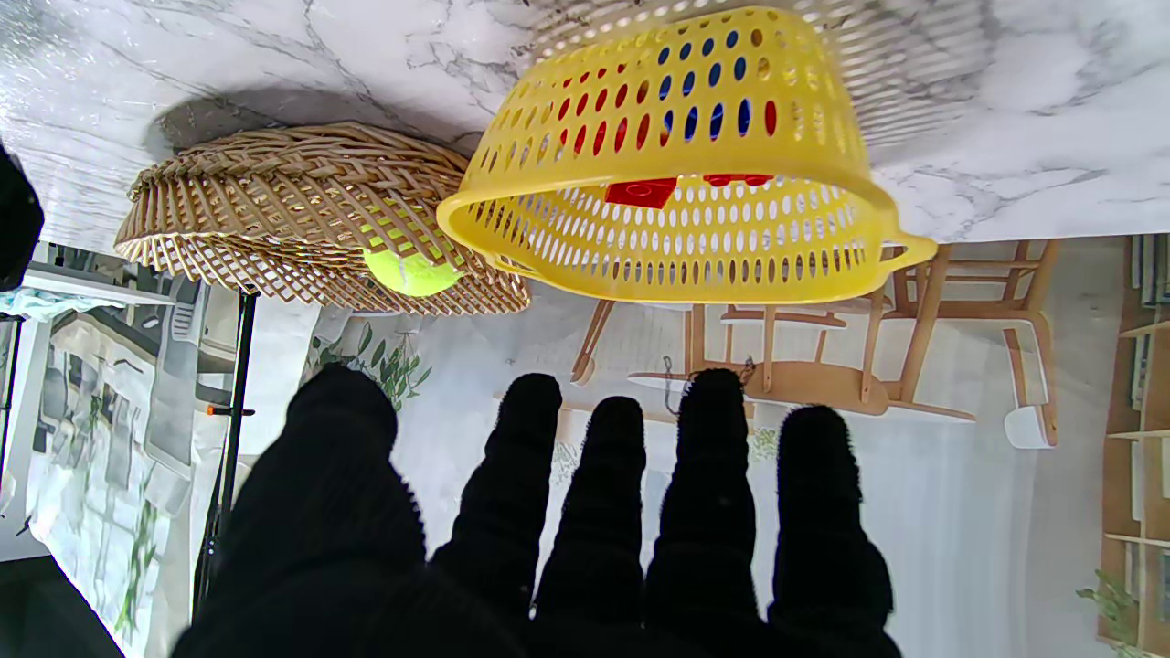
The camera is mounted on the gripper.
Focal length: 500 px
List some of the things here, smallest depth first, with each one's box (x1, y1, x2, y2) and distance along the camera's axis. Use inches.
yellow plastic basket: [438, 7, 936, 303]; 5.0 in
brown wicker basket: [115, 122, 530, 314]; 9.5 in
red toy block: [605, 178, 677, 209]; 9.9 in
yellow tennis ball: [364, 249, 463, 297]; 11.9 in
green potted plant: [1076, 569, 1145, 658]; 20.3 in
wooden bookshelf: [1101, 241, 1170, 658]; 20.5 in
wooden chair: [883, 240, 1058, 448]; 22.8 in
wooden chair: [628, 290, 974, 422]; 26.6 in
green potted plant: [313, 323, 431, 411]; 37.6 in

